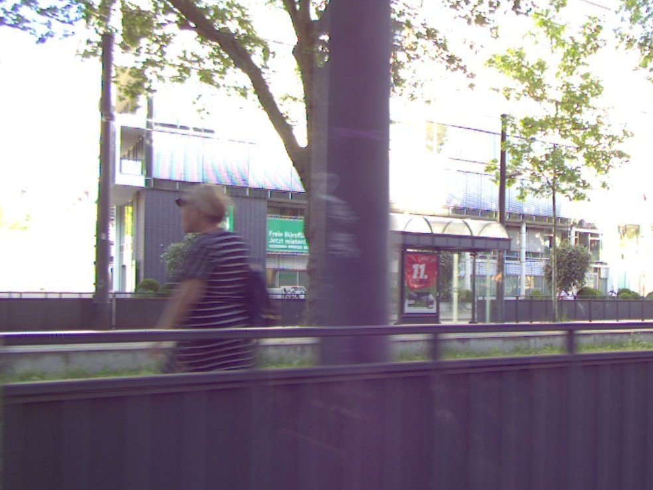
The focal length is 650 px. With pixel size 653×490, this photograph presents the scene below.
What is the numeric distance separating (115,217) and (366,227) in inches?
1858

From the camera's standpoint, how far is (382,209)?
2.56 m

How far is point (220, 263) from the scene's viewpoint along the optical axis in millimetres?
3166

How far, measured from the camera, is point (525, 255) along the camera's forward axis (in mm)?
52012

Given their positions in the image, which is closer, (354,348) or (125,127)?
(354,348)

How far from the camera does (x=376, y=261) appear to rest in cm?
253

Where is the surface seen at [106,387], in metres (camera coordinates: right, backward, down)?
(-2.75, -8.49, 1.74)

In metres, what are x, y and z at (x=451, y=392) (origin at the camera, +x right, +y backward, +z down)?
(1.57, -7.97, 1.78)

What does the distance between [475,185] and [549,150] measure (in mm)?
28820

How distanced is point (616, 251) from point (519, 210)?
46.0ft

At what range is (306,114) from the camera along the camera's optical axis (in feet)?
8.34

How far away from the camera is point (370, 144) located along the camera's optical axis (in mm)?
2504

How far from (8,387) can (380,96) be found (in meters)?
7.35

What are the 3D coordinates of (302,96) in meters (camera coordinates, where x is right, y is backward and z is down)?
(-0.09, -2.56, -0.55)

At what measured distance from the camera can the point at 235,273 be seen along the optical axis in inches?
141

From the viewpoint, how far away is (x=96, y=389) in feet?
27.0

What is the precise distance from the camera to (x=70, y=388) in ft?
26.7

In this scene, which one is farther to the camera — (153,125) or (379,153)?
(153,125)

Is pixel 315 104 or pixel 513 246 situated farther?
pixel 513 246

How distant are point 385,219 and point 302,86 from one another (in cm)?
58

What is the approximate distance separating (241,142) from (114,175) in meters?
7.50

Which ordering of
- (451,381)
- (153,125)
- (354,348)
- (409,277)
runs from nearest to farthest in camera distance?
1. (354,348)
2. (451,381)
3. (409,277)
4. (153,125)

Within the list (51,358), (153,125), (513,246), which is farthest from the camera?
(513,246)
